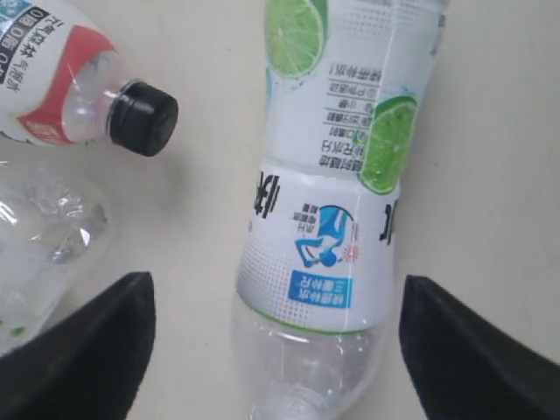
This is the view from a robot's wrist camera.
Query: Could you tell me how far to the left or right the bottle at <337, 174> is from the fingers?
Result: Roughly 20 millimetres to the right.
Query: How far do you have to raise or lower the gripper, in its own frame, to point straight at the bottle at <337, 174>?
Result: Move the gripper 22 millimetres up.
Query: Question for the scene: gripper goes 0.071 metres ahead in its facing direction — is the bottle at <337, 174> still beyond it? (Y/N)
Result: N
